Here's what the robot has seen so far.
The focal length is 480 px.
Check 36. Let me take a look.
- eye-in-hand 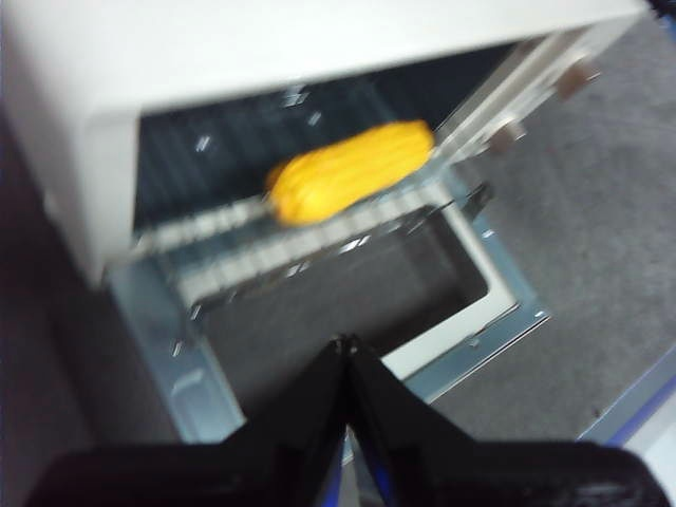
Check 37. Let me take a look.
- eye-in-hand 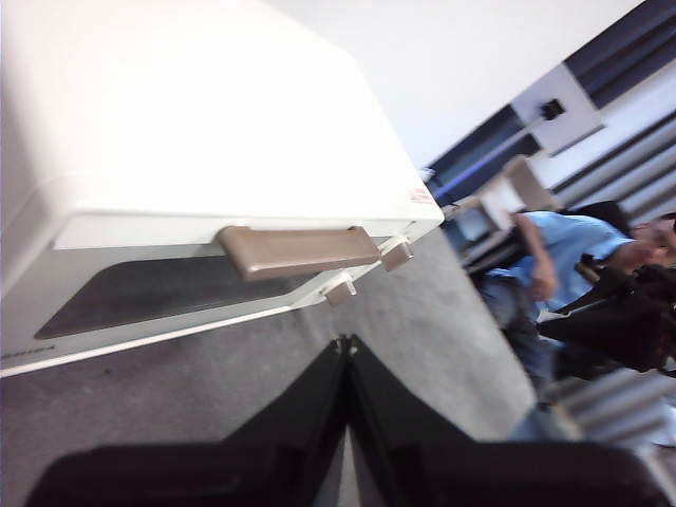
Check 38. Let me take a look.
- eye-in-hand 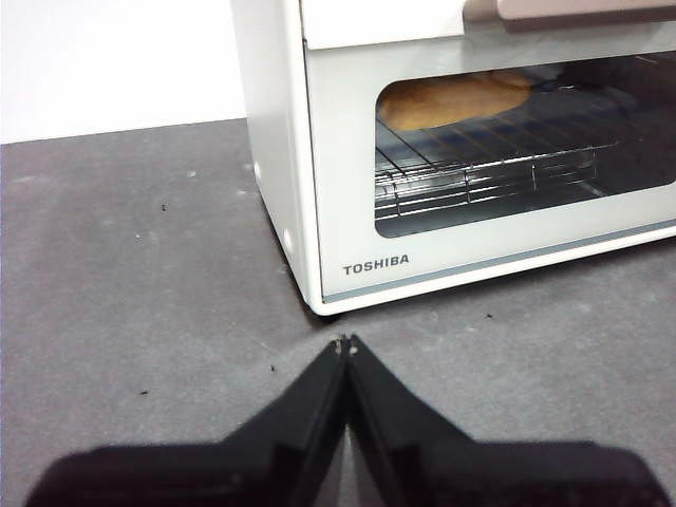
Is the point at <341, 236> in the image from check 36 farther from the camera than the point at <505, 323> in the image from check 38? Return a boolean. True
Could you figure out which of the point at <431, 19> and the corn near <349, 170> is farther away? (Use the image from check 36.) corn near <349, 170>
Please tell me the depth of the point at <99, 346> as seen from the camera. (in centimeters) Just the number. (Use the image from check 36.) 29.7
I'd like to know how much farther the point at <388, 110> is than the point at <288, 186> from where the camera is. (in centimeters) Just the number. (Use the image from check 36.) 18.6
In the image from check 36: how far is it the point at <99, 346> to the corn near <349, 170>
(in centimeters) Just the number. 18.7
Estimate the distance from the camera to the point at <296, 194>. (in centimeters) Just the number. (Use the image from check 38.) 24.6
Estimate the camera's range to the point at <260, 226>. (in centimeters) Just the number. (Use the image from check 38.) 43.4
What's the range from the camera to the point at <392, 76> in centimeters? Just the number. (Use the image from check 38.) 22.1
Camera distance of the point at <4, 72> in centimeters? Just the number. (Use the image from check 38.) 59.4
